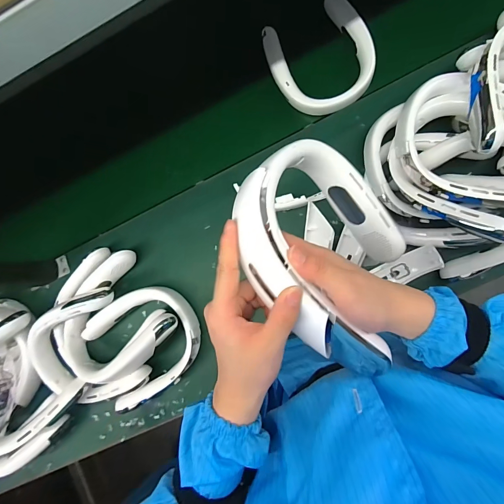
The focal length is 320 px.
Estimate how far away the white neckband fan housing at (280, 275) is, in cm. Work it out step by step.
Opposite edges: (253, 169), (391, 361)
True size ≈ 23.5 cm
Size in pixels = sqrt((391 - 253)^2 + (361 - 169)^2) = 236 px
Distance = focal length * true size / size in pixels = 320 * 23.5 / 236 = 31.9 cm
